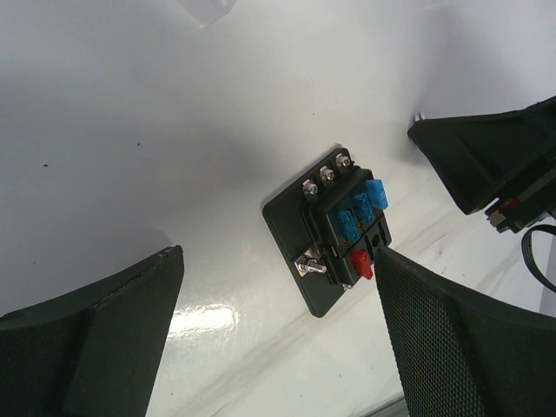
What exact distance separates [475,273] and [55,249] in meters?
0.40

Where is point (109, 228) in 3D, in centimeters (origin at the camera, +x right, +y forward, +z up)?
(-6.8, 13.7, -0.8)

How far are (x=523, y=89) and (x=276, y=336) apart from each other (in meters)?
0.42

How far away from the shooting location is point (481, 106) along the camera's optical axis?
336 mm

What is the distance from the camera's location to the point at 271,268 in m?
0.19

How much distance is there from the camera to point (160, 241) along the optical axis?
150mm

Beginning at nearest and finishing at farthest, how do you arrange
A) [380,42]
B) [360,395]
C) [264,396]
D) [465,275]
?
[264,396]
[380,42]
[360,395]
[465,275]

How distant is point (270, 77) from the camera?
0.18 meters

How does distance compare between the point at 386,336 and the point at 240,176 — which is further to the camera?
the point at 386,336

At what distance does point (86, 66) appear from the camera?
0.12m

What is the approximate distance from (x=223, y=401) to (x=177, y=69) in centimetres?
16.9

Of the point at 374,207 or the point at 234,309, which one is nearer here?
the point at 234,309

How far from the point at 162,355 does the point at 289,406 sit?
0.334 ft

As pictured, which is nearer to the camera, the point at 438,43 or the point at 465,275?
the point at 438,43

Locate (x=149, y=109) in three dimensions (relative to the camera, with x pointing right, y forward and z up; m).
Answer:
(-0.053, 0.141, 0.042)

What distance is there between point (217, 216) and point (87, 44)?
87 millimetres

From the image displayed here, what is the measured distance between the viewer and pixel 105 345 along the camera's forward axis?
3.39 inches

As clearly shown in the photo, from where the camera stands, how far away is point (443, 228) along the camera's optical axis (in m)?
0.32

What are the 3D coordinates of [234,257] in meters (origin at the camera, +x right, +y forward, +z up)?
(-0.023, 0.175, -0.024)

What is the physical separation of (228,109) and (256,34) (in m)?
0.04

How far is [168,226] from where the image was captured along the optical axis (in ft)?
0.50

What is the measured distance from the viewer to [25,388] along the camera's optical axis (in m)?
0.06

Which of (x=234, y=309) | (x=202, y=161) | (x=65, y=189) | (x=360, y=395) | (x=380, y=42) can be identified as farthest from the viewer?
(x=360, y=395)
